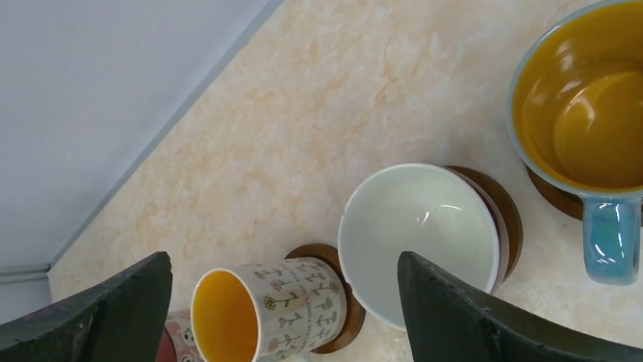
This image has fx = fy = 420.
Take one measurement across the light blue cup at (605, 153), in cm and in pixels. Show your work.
Physical size ≈ 12.9 cm
Endpoints: (605, 1), (605, 282)
Size in the image = 282 - 1 = 281 px
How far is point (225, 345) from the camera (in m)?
0.354
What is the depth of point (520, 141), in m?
0.200
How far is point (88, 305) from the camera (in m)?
0.091
